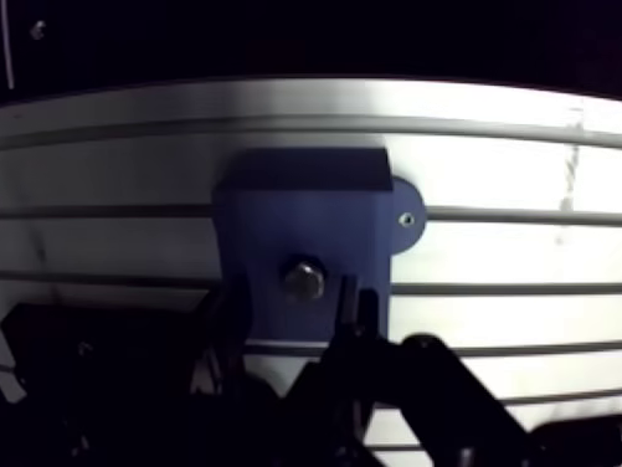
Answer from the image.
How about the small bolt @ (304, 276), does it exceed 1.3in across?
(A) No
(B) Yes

(A)

